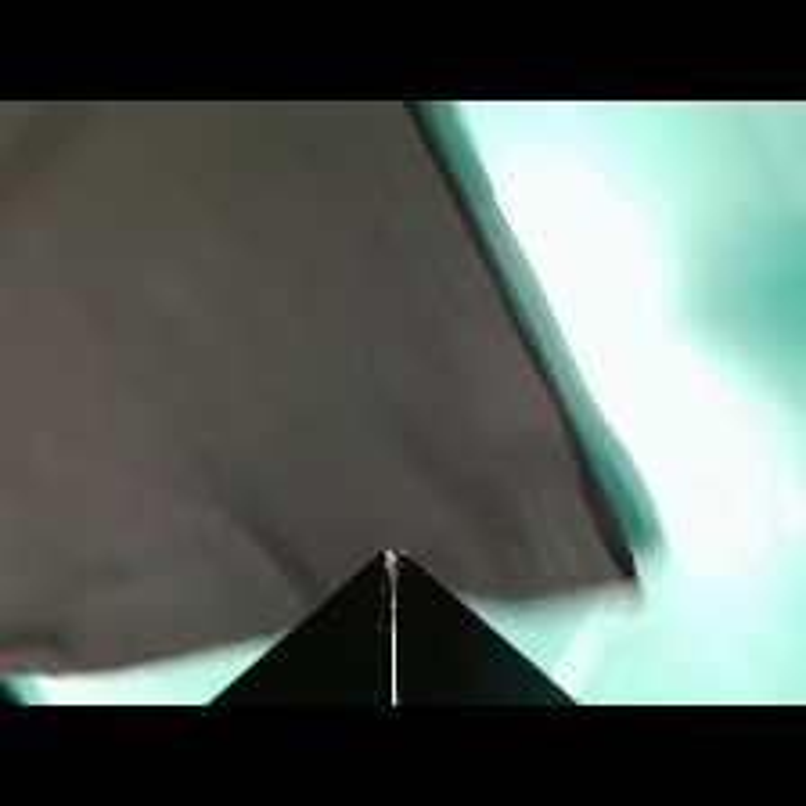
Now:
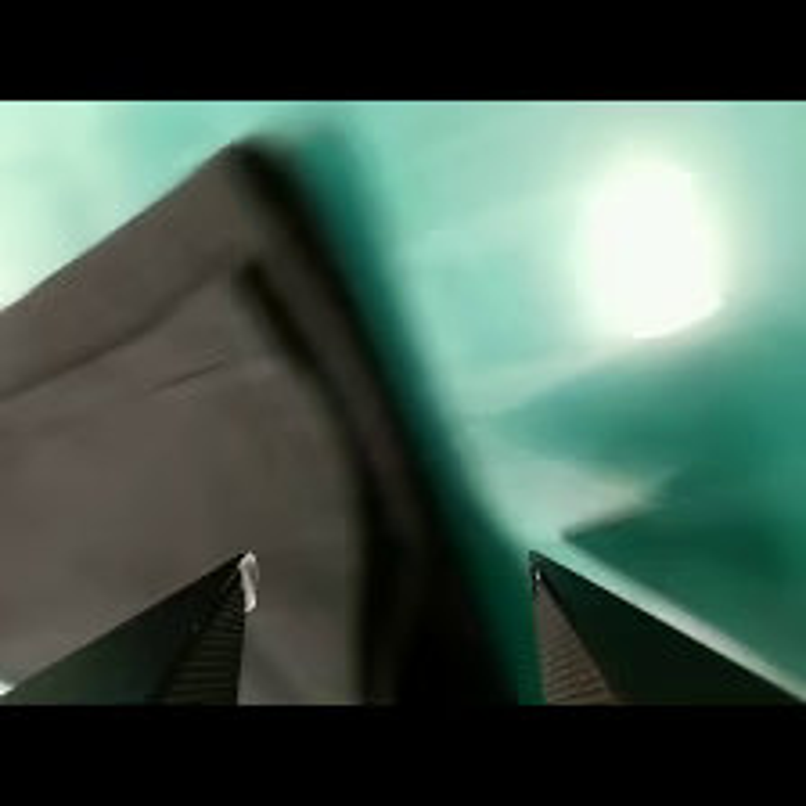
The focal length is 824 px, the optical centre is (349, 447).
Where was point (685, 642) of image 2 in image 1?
on the gripper
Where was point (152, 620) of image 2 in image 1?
on the gripper
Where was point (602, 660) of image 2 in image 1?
on the gripper
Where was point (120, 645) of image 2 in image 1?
on the gripper
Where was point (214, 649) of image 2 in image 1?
on the gripper
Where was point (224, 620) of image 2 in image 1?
on the gripper
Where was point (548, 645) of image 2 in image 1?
on the gripper
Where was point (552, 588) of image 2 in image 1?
on the gripper
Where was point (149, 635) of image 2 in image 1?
on the gripper
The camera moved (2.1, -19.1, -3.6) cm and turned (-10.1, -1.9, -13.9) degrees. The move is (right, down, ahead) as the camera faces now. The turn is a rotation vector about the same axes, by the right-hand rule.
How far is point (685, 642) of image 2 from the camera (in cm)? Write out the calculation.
Match in image 1: it moves with the camera, so can't triangulate
Depth ≈ 12.2 cm
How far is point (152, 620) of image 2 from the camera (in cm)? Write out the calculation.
Match in image 1: it moves with the camera, so can't triangulate
Depth ≈ 13.1 cm
